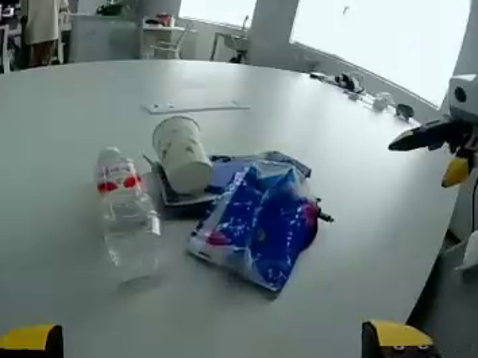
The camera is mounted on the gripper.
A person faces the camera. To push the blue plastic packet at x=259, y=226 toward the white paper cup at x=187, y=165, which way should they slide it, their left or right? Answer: Right.
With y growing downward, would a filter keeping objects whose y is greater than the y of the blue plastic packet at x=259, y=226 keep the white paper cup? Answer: No.
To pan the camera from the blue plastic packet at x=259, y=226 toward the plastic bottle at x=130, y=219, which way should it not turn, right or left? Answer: Right.
